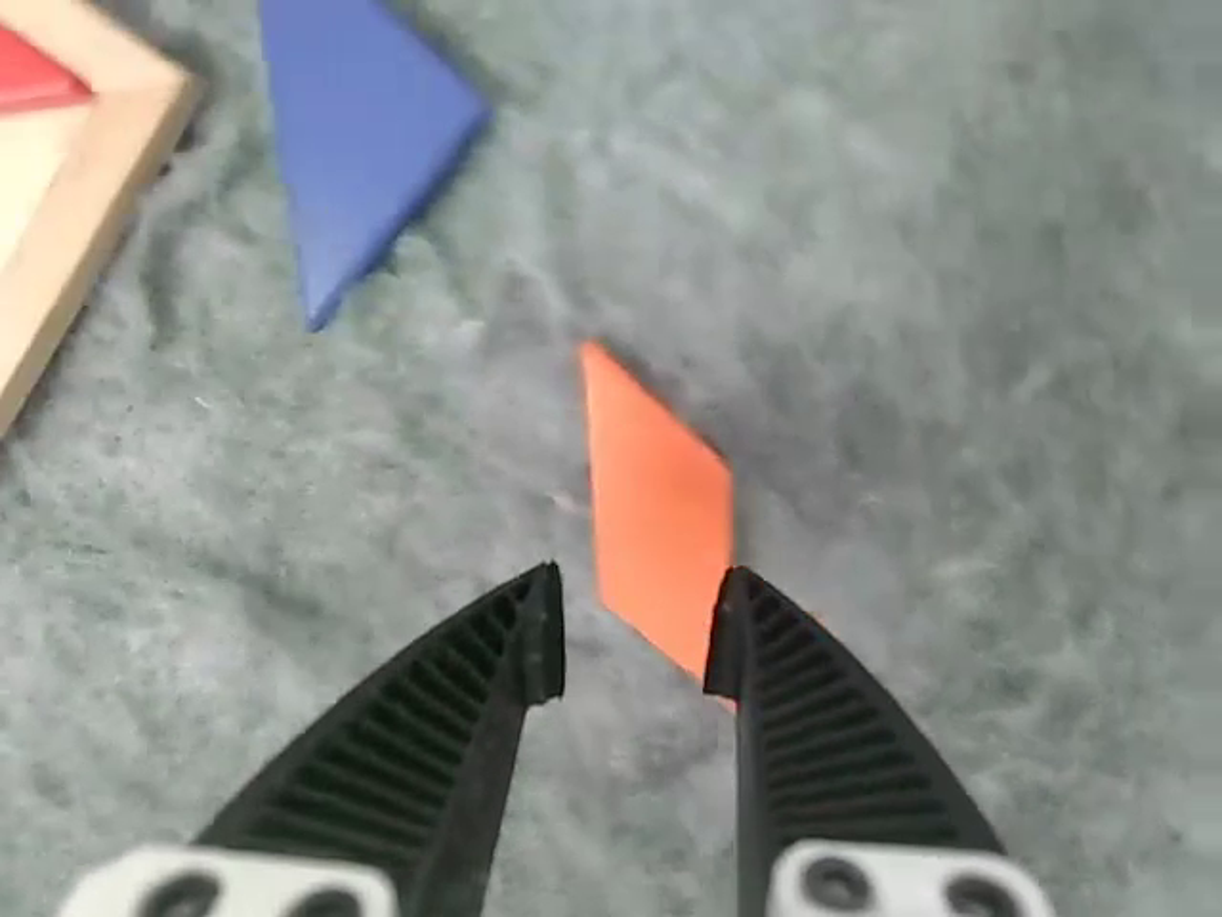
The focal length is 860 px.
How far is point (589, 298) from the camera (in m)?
0.155
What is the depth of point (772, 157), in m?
0.153
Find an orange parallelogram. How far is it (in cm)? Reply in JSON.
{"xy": [659, 505], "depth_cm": 15.9}
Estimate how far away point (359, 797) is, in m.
0.084
